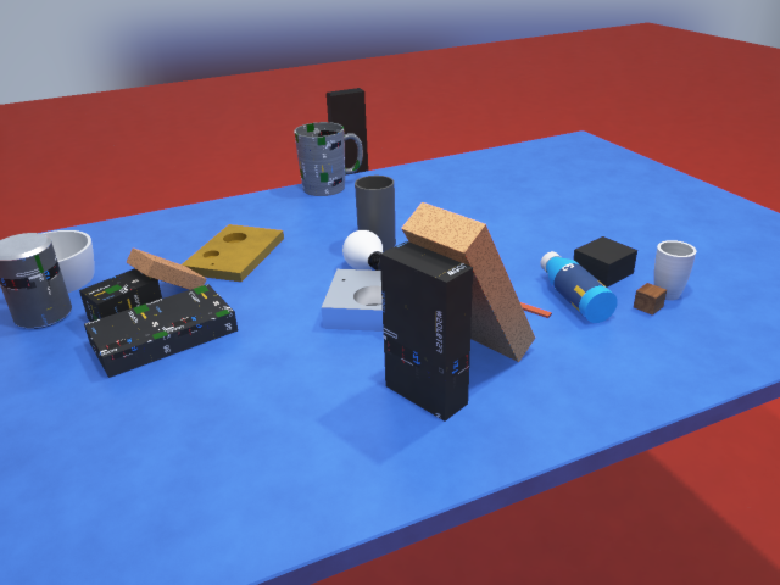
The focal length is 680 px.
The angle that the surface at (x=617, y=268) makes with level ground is 89 degrees.
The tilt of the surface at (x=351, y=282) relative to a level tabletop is 0 degrees.
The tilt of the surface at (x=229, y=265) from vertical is 89 degrees.
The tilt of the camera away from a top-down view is 59 degrees.
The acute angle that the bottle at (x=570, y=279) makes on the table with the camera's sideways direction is 73 degrees.
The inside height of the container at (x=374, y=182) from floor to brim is 96 millimetres.
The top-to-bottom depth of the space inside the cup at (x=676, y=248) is 65 millimetres.
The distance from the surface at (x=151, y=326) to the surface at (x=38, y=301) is 168 millimetres.
